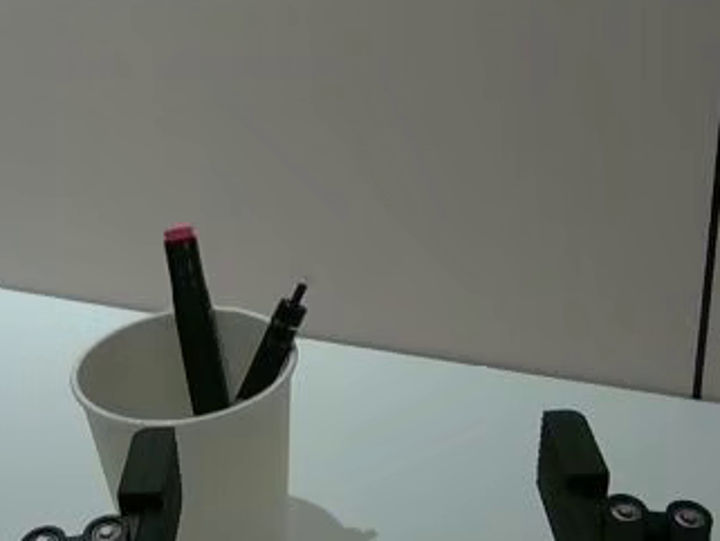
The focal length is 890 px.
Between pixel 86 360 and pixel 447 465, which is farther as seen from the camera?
pixel 447 465

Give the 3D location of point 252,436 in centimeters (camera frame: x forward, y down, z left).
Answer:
(33.6, 6.1, 4.0)

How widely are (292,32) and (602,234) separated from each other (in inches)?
8.42

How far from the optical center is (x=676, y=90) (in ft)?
1.487

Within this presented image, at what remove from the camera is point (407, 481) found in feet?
1.539

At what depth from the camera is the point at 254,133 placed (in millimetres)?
553

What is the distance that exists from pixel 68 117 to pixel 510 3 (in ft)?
1.029

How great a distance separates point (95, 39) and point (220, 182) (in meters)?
0.125

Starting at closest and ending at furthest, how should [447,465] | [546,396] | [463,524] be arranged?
1. [463,524]
2. [447,465]
3. [546,396]

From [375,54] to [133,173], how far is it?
199mm

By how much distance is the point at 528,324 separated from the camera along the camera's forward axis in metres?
0.543

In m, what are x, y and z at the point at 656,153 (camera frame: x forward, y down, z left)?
(0.471, -0.063, -0.158)

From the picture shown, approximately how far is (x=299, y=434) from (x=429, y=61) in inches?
8.79

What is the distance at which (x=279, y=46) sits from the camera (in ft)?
1.706

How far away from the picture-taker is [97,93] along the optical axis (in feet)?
1.901

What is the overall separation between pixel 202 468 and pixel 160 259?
1.030 feet

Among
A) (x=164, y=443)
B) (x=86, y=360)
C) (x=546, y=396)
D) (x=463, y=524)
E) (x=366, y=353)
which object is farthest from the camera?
(x=366, y=353)

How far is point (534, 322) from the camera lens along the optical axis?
54.1cm

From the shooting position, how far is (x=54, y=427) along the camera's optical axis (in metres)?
0.520

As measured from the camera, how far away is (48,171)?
62.2 cm

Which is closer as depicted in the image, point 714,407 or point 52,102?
point 714,407

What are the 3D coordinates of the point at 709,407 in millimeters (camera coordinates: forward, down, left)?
(517, 77, -200)

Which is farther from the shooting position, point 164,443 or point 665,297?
point 665,297
